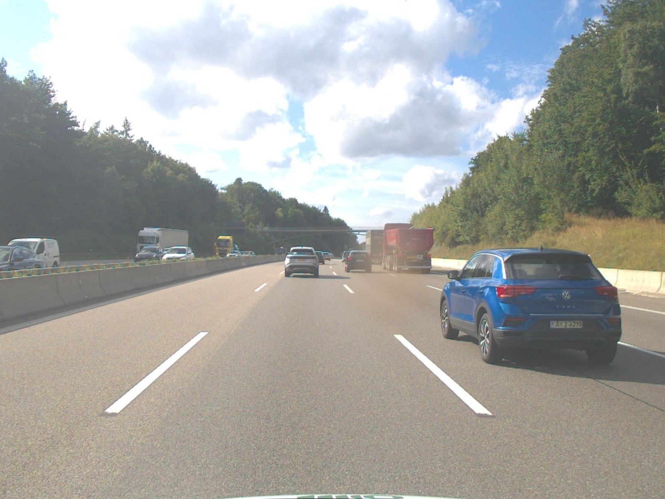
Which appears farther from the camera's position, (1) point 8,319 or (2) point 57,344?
(1) point 8,319

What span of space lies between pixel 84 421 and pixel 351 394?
2771mm

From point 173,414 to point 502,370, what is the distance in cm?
442

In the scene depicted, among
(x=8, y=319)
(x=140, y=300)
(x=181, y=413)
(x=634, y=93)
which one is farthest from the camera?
(x=634, y=93)

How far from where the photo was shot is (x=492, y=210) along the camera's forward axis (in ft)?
231

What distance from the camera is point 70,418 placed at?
19.6 feet

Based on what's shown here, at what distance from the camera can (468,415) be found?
20.7 feet

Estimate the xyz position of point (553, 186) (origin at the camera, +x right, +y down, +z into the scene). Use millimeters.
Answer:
(16421, -4494, 50316)

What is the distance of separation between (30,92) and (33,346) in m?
74.6

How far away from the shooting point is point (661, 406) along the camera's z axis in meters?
6.82

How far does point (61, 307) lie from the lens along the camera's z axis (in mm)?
16452

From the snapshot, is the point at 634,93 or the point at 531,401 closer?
the point at 531,401

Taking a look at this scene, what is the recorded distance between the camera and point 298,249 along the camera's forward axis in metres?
36.1

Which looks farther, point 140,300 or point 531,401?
point 140,300

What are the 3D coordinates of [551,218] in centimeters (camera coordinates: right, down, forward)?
(1747, -235, 5404)

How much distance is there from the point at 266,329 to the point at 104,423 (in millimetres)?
7014

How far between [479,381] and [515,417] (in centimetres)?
179

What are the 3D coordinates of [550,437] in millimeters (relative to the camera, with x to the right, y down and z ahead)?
(1826, 1496, 5679)

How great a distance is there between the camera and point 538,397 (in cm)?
718

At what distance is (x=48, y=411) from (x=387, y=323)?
867cm

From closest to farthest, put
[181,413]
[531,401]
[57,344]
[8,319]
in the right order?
[181,413]
[531,401]
[57,344]
[8,319]

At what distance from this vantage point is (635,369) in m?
8.42

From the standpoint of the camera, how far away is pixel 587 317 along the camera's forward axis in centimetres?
759
